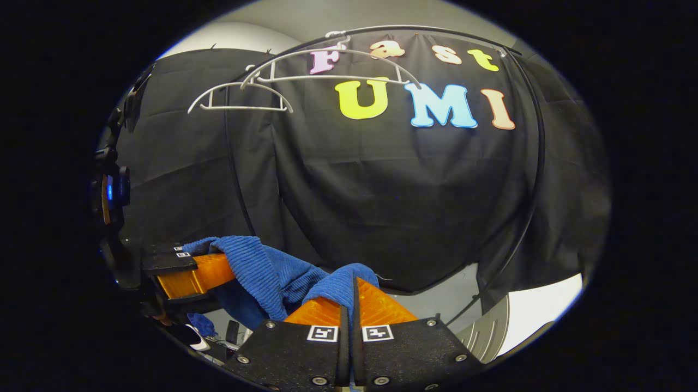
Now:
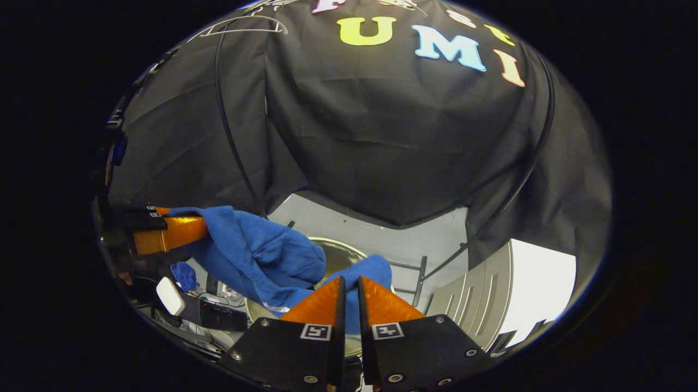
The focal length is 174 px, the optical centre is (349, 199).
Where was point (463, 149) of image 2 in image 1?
[464, 215]
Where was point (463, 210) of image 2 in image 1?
[473, 266]
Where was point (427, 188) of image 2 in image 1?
[436, 256]
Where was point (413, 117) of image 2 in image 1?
[415, 196]
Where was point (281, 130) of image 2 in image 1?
[293, 211]
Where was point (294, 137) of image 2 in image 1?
[306, 219]
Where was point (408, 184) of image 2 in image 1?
[417, 256]
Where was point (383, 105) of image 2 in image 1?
[387, 188]
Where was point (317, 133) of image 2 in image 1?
[328, 216]
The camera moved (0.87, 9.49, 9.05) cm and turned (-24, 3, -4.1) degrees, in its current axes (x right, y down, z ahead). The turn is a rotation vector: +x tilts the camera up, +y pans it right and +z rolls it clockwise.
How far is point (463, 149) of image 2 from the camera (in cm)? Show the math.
Match in image 1: (464, 215)
Lens distortion: too large to triangulate
Estimated depth ~ 74.4 cm
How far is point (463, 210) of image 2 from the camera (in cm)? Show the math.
Match in image 1: (473, 266)
Lens distortion: too large to triangulate
Estimated depth ~ 119.7 cm
